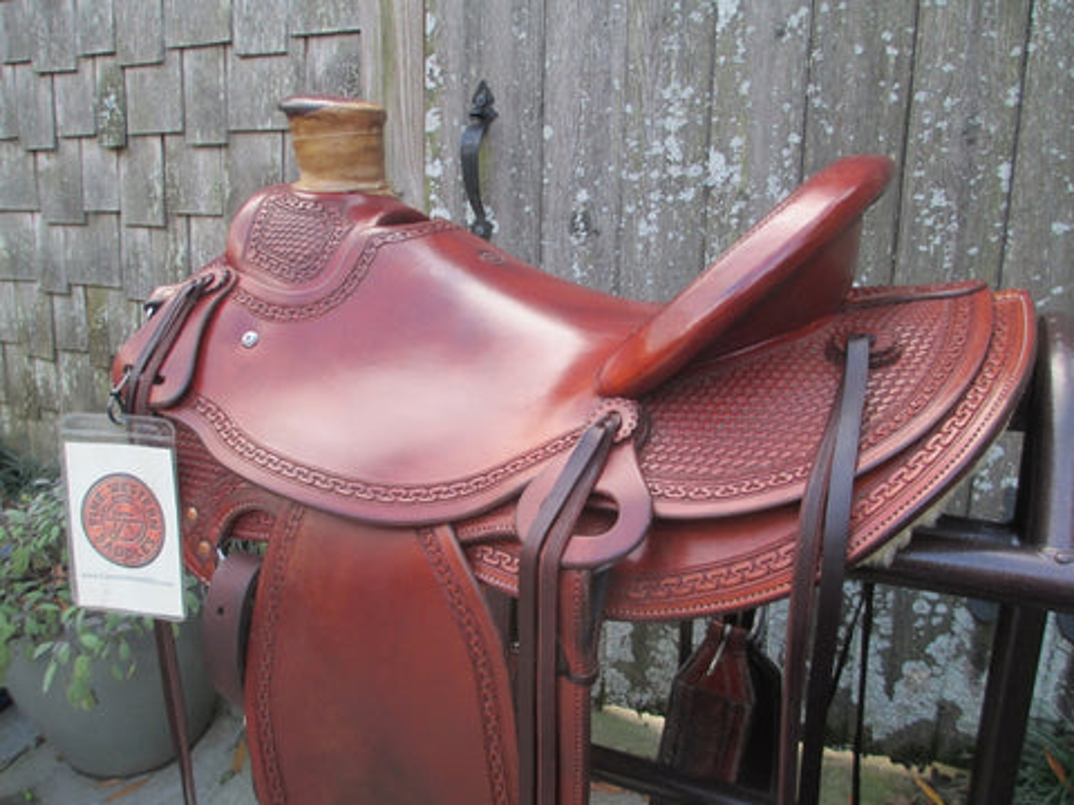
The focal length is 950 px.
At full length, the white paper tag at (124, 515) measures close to 13.8 cm.
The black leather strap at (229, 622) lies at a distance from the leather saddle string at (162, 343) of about 21.1 cm.
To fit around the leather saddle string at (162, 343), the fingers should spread 1.5 cm.
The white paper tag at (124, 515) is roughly 7.7 cm across.
